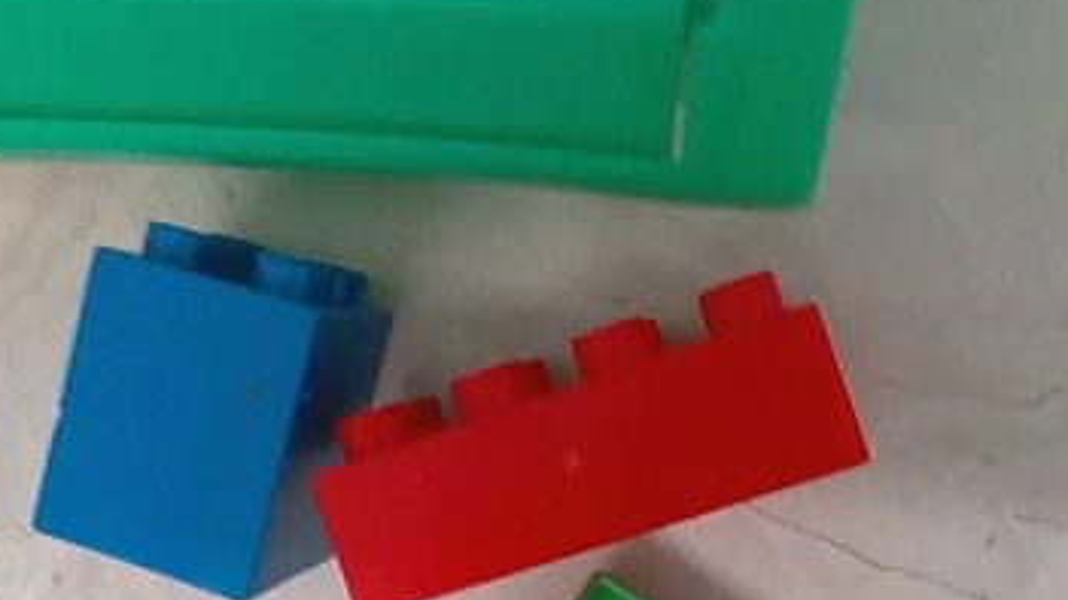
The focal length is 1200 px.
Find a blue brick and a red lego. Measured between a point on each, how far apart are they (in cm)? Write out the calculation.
Blue brick: pixel (223, 354), depth ≈ 14.8 cm
Red lego: pixel (667, 434), depth ≈ 13.6 cm
Gap across the image ≈ 5.4 cm
Depth gap = 14.8 - 13.6 = 1.2 cm
Total distance = sqrt(gap across the image^2 + depth gap^2) = sqrt(5.4^2 + 1.2^2) = 5.5 cm
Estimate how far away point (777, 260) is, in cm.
16.2
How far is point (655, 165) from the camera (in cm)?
13.3
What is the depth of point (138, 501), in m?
0.152
